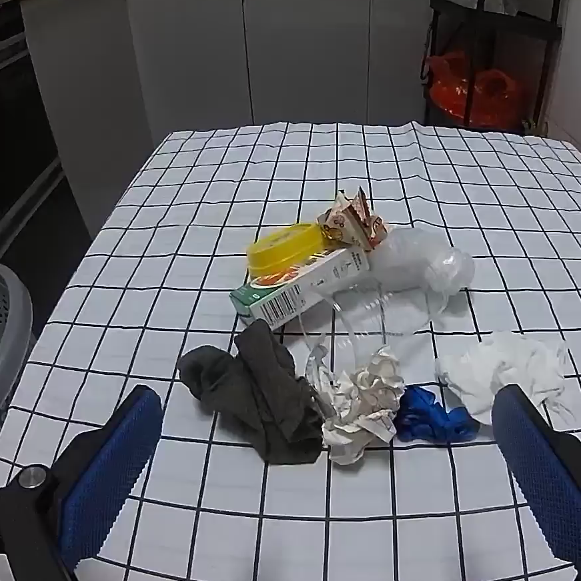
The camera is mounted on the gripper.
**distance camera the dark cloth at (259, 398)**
Roughly 23.7 centimetres from the viewpoint.

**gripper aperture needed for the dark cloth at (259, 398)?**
Looks like 9.0 centimetres.

